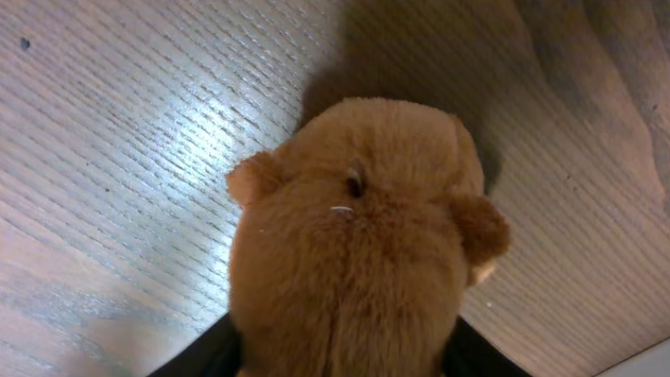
- the point at (235, 301) distance from viewpoint (inches): 3
- the point at (230, 217)–the point at (533, 228) distance (inches): 5
- the point at (230, 217) observed depth (inches): 6
- estimated depth of the point at (522, 311) (inches): 7
- the point at (365, 122) depth (inches): 4
- the point at (533, 228) depth (from camera) (inches): 6
- the point at (518, 181) depth value (inches): 6
- the point at (518, 181)–the point at (235, 301) distance (inches): 5
